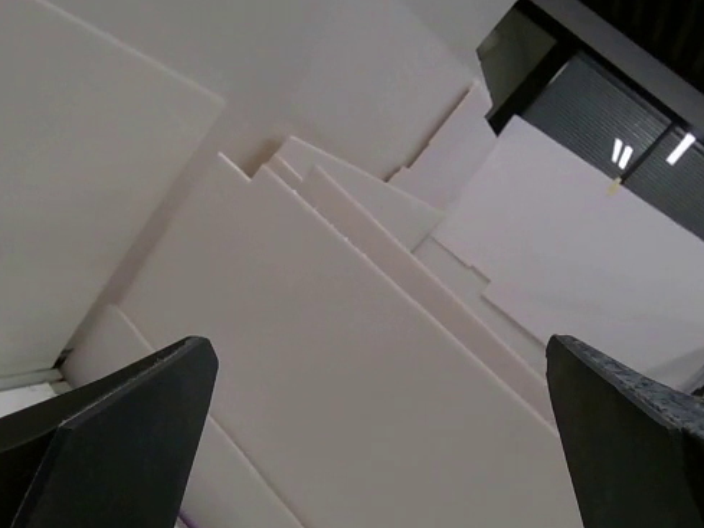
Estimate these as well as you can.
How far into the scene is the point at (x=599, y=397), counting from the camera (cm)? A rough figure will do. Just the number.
11
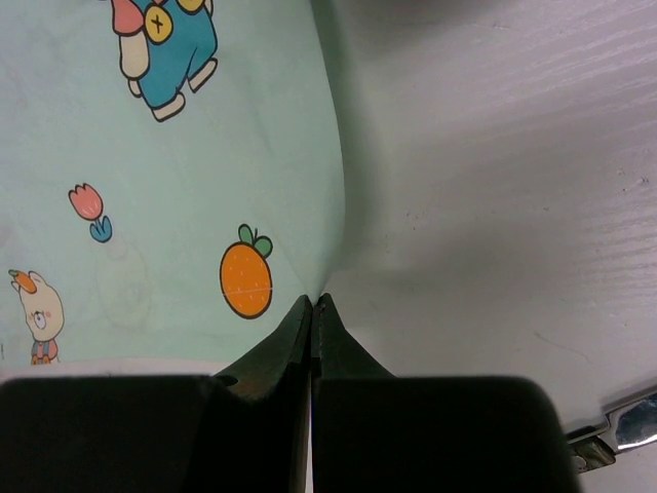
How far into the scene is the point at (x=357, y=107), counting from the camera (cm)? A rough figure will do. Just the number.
15
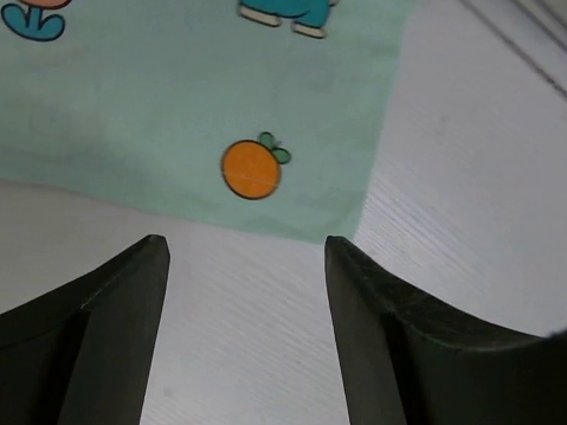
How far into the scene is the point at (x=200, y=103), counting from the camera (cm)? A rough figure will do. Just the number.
26
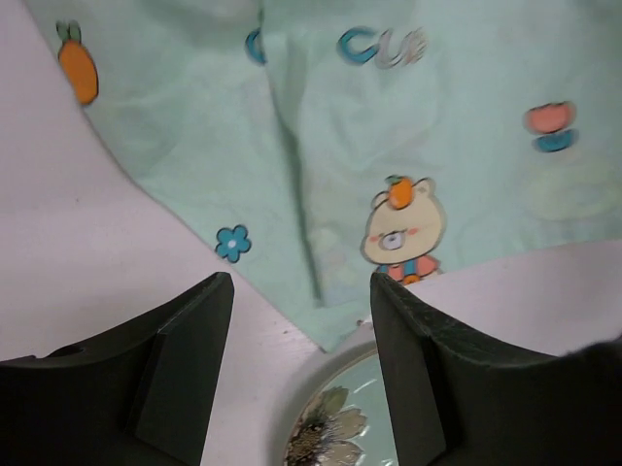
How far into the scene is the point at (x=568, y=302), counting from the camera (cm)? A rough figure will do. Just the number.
36
